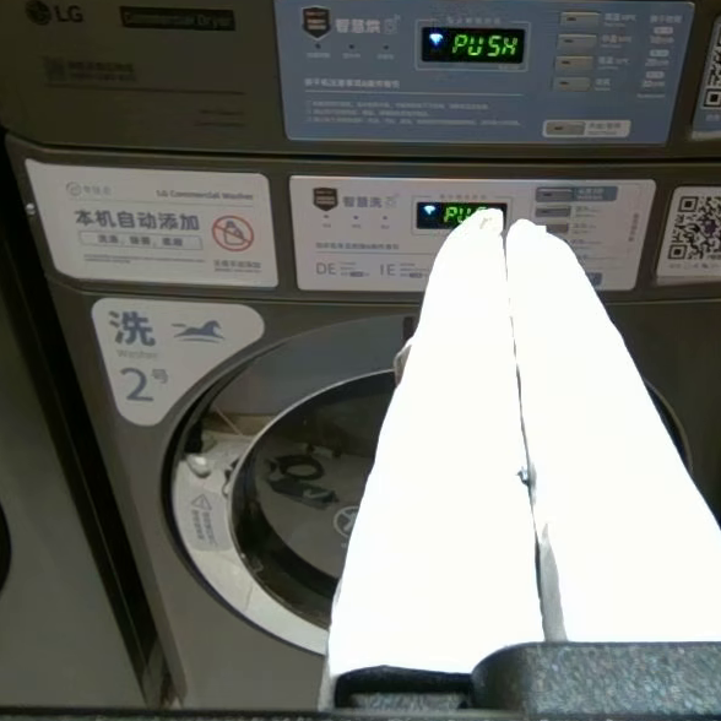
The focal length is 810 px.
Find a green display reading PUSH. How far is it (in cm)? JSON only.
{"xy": [454, 44], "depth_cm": 54.8}
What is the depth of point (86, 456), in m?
0.888
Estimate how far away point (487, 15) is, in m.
0.537
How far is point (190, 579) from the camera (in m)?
0.913
